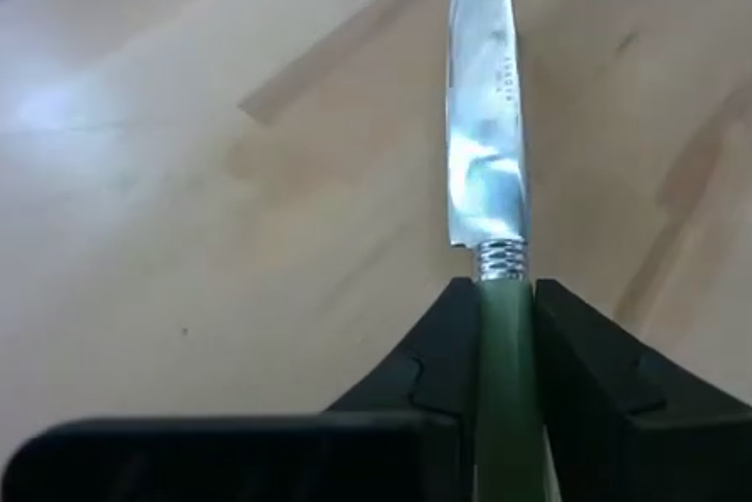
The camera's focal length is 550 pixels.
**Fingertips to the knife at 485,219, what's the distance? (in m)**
0.018m.

